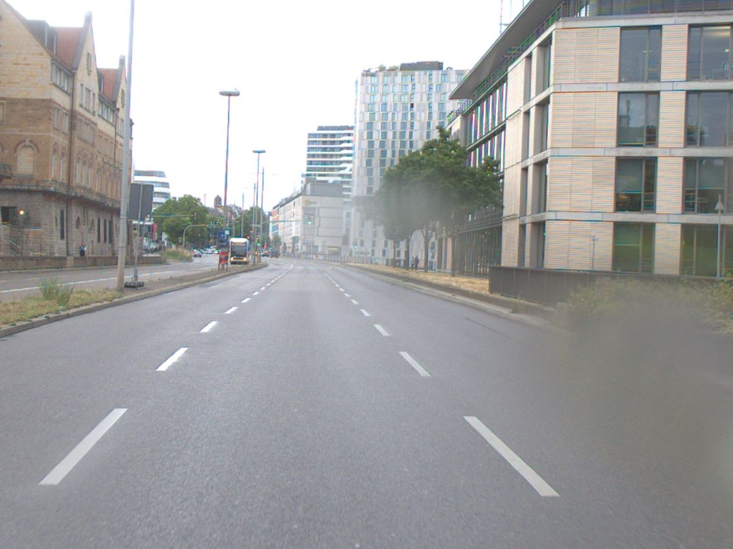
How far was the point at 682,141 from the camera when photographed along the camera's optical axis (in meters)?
60.1

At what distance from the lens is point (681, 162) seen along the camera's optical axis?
60076mm

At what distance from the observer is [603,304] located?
18179mm

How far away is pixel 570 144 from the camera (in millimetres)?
61941

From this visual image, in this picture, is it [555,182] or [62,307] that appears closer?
[62,307]

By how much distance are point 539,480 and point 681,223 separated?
56054 millimetres

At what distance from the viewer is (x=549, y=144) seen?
6250 cm

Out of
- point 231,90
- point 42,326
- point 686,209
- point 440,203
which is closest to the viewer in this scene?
point 42,326

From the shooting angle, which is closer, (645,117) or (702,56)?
(645,117)

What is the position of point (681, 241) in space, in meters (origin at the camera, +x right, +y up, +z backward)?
(18.16, 1.85, -60.28)

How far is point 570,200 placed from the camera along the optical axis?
61950 mm

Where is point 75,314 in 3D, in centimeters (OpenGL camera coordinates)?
(-638, -84, -2218)

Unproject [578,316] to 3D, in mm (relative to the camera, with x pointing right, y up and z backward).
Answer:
(3976, -747, -19588)

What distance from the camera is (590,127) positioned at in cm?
6156

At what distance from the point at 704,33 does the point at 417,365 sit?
52165 millimetres

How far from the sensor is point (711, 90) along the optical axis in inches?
2365

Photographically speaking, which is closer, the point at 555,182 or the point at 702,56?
the point at 555,182

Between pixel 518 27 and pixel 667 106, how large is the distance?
2173 cm

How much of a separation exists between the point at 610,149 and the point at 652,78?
4.63 metres

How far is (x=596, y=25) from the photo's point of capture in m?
61.5

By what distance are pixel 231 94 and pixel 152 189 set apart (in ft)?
123

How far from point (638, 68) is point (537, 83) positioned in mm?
7065

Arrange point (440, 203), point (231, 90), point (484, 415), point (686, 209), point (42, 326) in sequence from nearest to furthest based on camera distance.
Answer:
point (484, 415), point (42, 326), point (686, 209), point (440, 203), point (231, 90)
